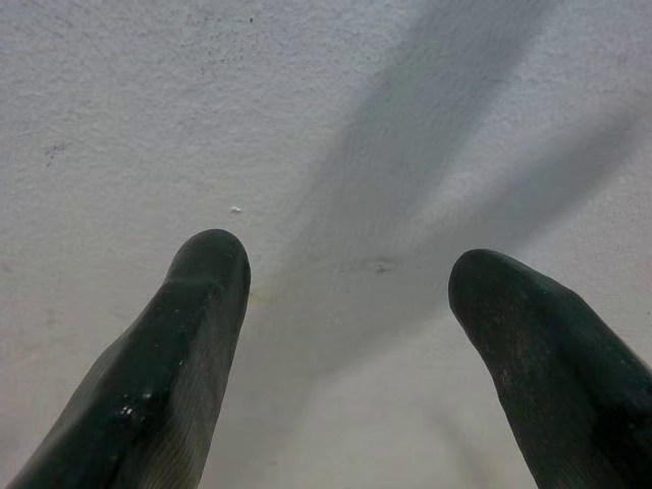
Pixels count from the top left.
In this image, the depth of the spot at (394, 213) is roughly 22.0 centimetres.
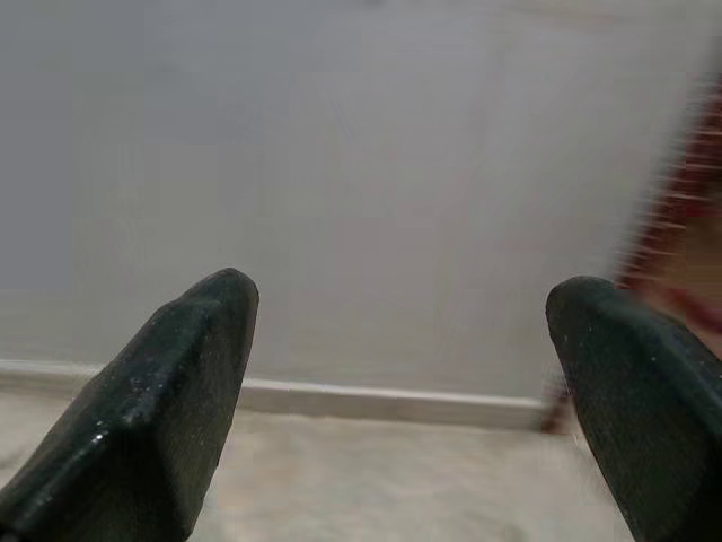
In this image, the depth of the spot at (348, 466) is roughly 85.5 centimetres.
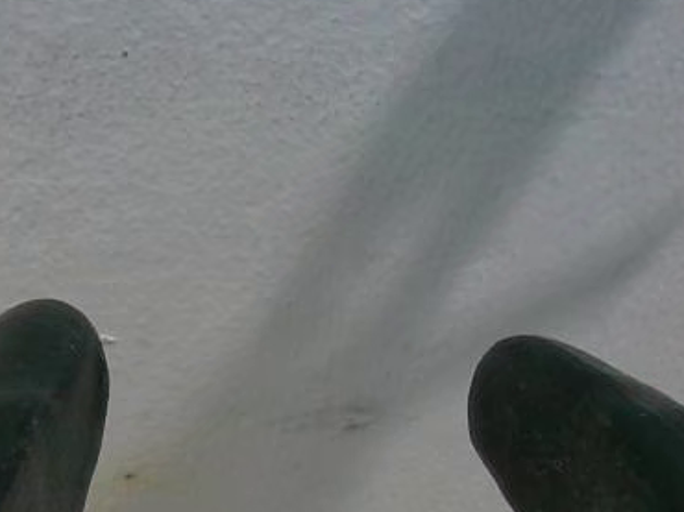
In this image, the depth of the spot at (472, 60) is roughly 19.8 centimetres.
